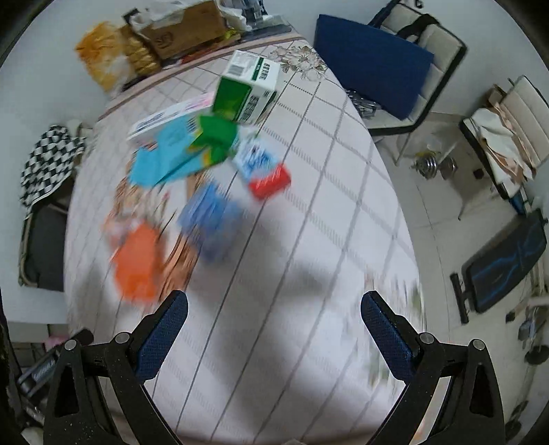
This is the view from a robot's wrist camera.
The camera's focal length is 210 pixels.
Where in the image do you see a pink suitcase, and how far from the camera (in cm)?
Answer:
Not in frame.
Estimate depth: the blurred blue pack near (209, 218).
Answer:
27.3 cm.
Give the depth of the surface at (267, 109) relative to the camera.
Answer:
32.7 cm.
